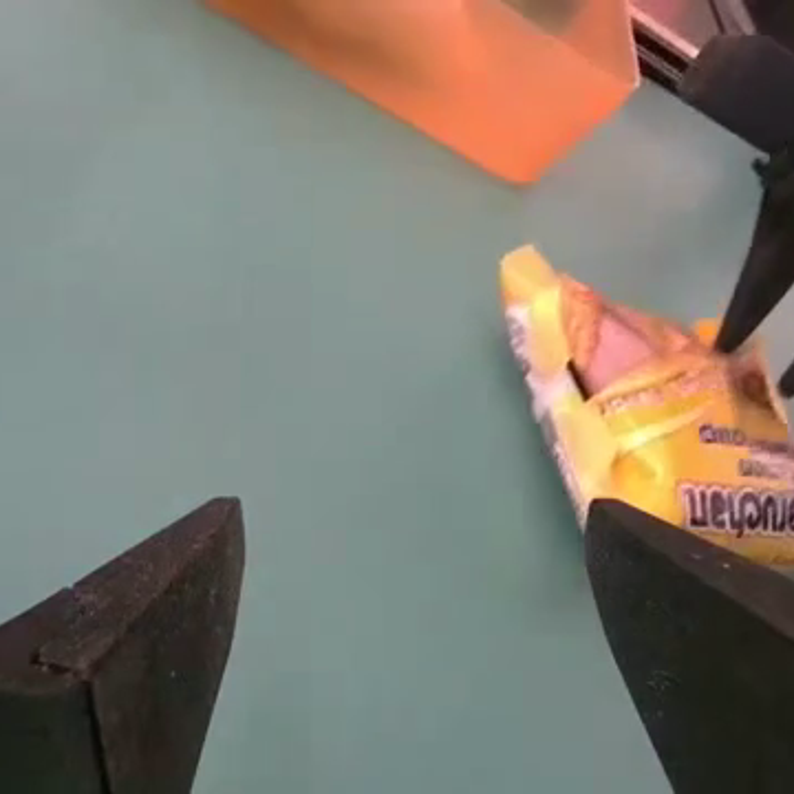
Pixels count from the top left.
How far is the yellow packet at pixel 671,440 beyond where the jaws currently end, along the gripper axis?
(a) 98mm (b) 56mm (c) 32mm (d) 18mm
a
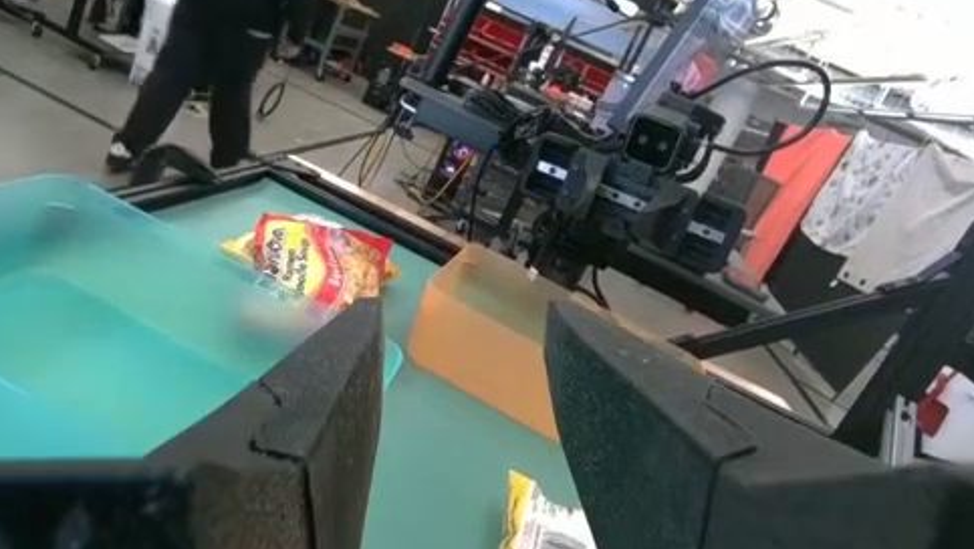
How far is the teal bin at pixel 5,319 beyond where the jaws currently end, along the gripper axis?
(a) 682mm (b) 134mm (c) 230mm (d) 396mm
c
